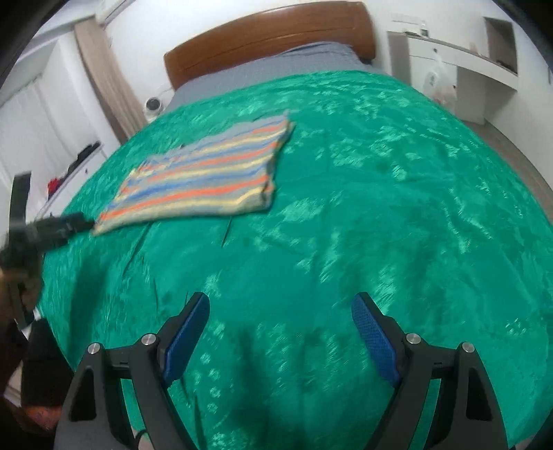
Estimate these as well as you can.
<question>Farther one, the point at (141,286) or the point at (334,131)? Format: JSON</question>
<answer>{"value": "point at (334,131)"}</answer>
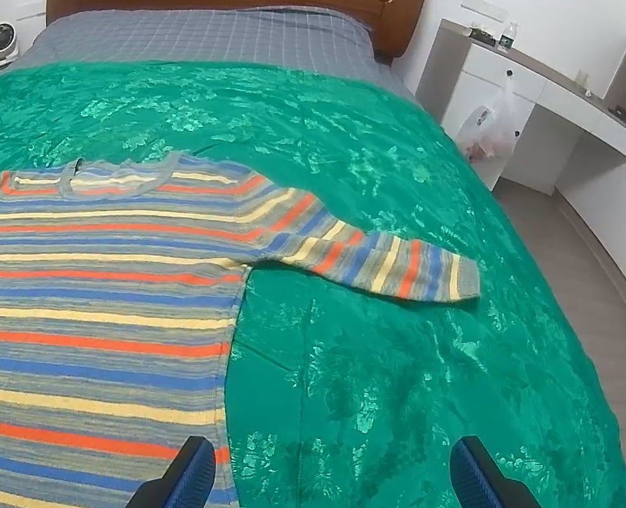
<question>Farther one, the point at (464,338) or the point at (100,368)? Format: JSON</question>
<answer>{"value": "point at (464,338)"}</answer>
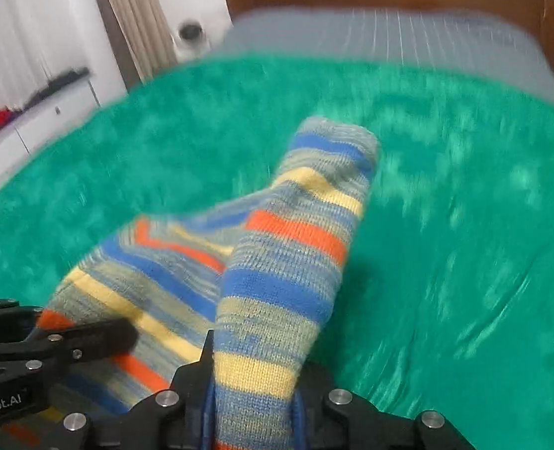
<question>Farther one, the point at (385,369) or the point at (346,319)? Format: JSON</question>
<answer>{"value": "point at (346,319)"}</answer>
